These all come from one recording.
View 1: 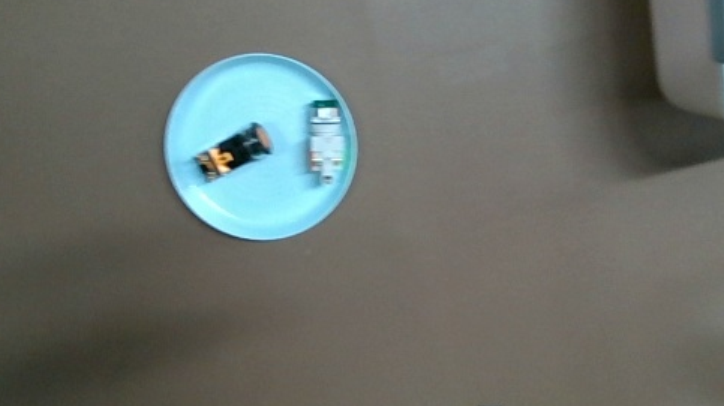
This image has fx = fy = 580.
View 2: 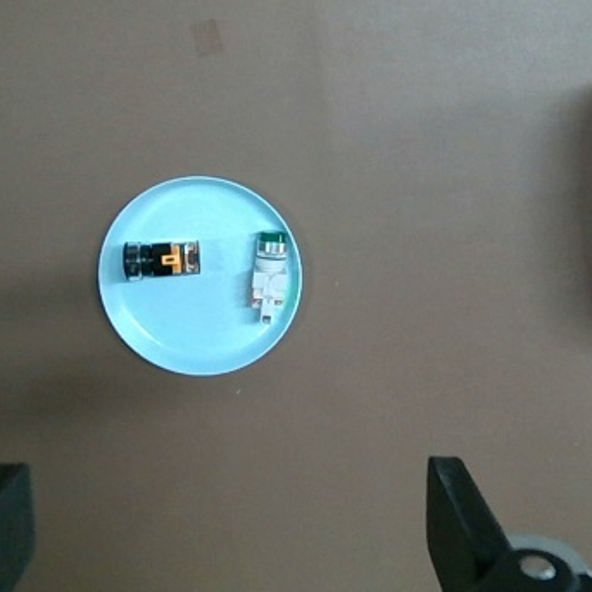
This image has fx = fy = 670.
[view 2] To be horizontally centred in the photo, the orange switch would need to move right.
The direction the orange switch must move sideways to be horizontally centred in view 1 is right.
